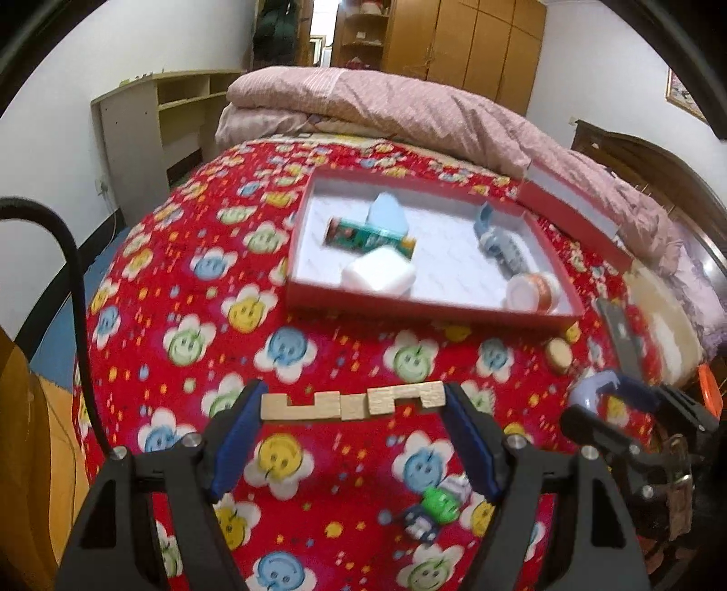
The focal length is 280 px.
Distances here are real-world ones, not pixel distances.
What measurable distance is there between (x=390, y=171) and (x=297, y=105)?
43.5 cm

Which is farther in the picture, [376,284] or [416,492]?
[376,284]

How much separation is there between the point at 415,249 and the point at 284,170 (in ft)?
0.828

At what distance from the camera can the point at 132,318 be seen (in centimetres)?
17.2

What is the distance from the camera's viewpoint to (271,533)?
0.115 metres

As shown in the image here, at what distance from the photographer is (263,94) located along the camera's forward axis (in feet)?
1.863

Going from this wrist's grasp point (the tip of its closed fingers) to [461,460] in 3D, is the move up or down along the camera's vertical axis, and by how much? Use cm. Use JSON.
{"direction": "down", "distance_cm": 2.0}

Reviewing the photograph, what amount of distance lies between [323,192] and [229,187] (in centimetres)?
13.3

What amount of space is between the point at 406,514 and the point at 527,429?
0.115 metres

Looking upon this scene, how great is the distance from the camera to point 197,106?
122.5 centimetres

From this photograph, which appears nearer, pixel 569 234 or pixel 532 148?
pixel 569 234

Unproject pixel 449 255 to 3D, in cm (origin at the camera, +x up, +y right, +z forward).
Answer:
(5.6, 9.7, 26.4)

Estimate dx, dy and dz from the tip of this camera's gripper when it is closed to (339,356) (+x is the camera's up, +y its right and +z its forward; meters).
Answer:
(0.004, -0.008, 0.057)

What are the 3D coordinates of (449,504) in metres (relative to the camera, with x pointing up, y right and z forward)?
(-0.109, 0.055, 0.122)

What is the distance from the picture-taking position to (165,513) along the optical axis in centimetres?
10.2

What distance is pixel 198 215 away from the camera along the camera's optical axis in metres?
0.251

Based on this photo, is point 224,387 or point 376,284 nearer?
point 224,387

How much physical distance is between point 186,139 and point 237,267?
1.907m

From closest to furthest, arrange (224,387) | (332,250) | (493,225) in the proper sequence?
(224,387), (332,250), (493,225)

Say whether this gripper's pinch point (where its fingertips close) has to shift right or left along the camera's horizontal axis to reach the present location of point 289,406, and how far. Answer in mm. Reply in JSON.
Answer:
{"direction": "left", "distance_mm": 25}

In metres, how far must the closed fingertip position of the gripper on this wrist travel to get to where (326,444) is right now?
0.052

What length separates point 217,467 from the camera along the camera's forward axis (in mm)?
65

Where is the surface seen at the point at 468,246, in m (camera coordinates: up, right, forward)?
(0.070, 0.127, 0.279)

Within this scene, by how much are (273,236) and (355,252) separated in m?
0.076

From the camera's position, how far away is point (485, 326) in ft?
0.717

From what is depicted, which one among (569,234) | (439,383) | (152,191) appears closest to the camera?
(439,383)

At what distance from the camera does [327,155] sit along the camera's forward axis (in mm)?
440
